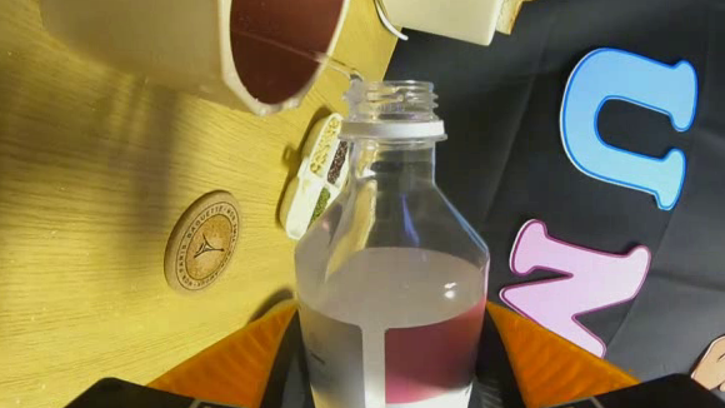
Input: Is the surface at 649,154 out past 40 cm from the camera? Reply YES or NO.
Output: YES
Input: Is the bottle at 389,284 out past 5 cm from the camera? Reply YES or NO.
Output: YES
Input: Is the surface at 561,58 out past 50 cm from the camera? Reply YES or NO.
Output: YES
